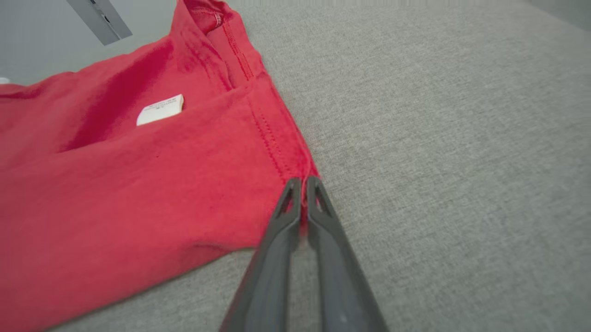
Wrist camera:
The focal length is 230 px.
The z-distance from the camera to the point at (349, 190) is 11.1 cm.
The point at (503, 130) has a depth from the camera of 11.7 cm.
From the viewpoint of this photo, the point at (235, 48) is 18.5 cm away.
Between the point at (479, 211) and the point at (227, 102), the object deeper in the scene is the point at (227, 102).
